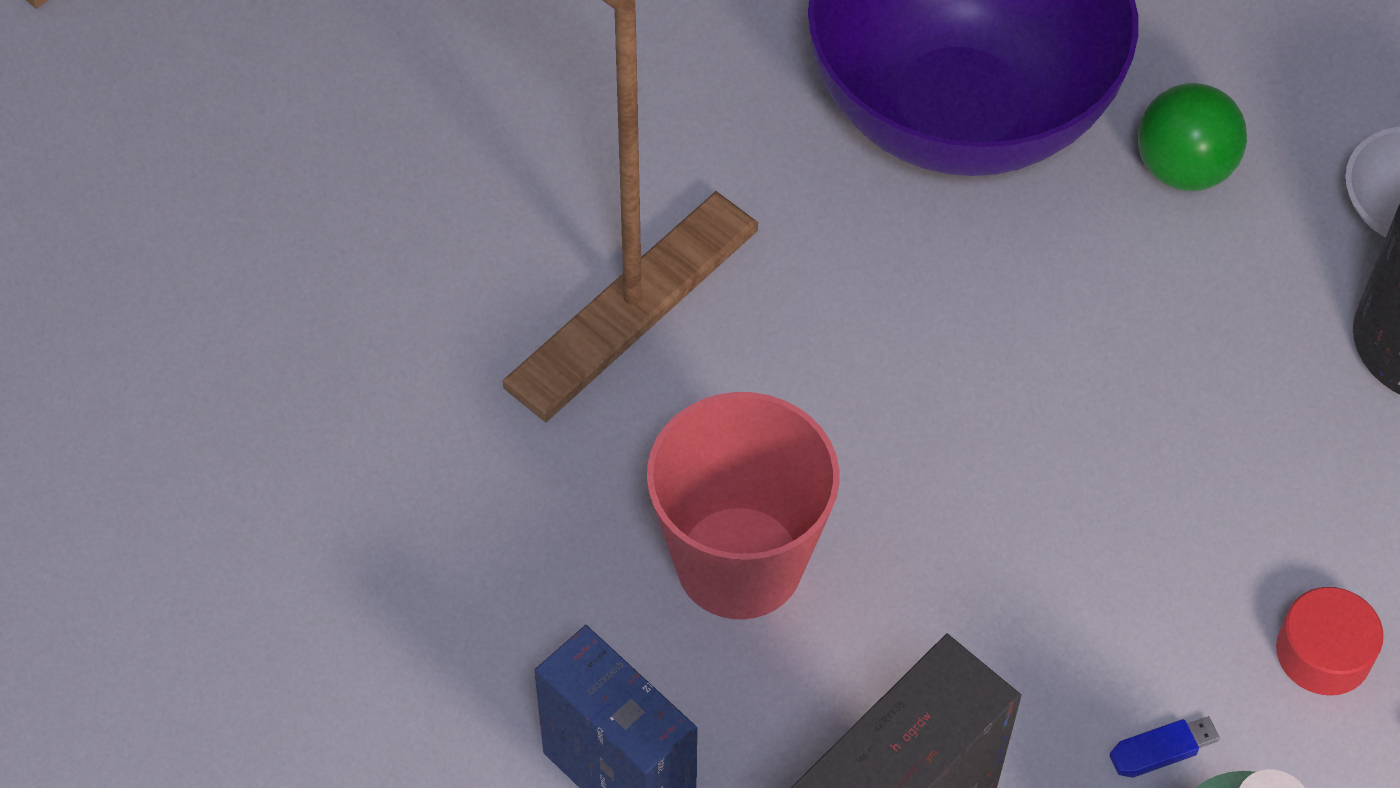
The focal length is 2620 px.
Prompt: Q: distance between the ball near (1192, 137) and the cup near (742, 499), in feet?
Response: approximately 1.0 feet

Prompt: Is it more than 6 feet from the camera to the ball near (1192, 137)? Write 1 for yes and 0 for no.
Response: 0

Prompt: Determine whether the point at (630, 720) is positioned at a distance of less than 7.7 feet from the camera. Write 1 for yes and 0 for no.
Response: 1

Prompt: Compare the depth of the point at (1029, 30) and the cylinder near (1329, 641). Which is farther?
Response: the point at (1029, 30)

Prompt: What is the distance between the camera and the box near (611, 721), in feet?
Response: approximately 3.7 feet

Prompt: Give me the range from the camera to the cup near (742, 499). Use feet.
Response: approximately 4.2 feet

Prompt: What's the 3D distance the point at (1304, 369) to the box near (611, 721), in feet?
Response: approximately 1.4 feet

